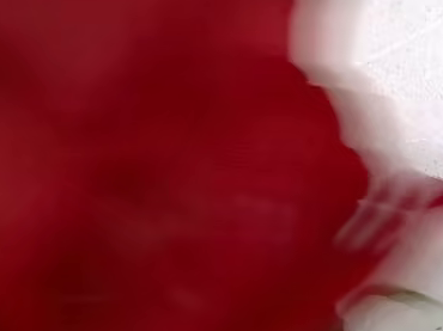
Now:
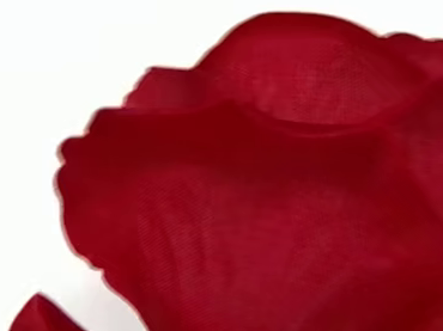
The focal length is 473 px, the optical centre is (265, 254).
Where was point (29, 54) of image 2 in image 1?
out of view
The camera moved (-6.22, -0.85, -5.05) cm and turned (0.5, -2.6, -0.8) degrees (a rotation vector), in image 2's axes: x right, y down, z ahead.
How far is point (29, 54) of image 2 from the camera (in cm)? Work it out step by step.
Match in image 1: out of view, so can't triangulate
Depth by eye ~ 18.1 cm
